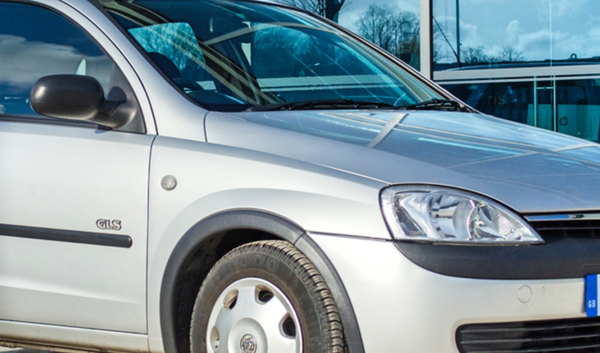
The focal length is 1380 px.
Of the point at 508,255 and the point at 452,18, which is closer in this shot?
the point at 508,255

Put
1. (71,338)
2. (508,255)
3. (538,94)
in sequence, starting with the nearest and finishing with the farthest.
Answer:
1. (508,255)
2. (71,338)
3. (538,94)

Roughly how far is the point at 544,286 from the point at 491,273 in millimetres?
196

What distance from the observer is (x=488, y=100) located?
9.54 meters

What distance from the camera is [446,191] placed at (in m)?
4.38

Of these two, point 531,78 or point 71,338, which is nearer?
point 71,338

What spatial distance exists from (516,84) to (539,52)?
26cm

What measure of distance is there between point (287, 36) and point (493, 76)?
13.0ft

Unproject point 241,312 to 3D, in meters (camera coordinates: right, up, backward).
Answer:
(-0.19, -0.45, -4.61)

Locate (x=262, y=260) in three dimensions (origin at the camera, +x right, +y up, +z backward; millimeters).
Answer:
(-124, -276, -4549)

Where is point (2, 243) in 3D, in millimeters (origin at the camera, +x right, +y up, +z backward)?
(-1145, -258, -5270)

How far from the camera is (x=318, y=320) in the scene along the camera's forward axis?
4.40 m

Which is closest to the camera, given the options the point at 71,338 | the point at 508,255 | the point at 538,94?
the point at 508,255

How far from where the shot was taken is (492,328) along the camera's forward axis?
4350mm

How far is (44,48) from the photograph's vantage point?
5.43 metres

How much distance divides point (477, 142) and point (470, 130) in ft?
0.81

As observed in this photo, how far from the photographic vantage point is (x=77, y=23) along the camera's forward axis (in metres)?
5.35

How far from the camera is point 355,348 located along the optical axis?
437 centimetres

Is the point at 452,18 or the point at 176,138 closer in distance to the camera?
the point at 176,138

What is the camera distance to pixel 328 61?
19.2ft

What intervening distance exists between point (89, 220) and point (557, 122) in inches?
199

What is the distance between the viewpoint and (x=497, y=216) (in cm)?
436

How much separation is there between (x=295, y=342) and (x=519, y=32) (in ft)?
17.8
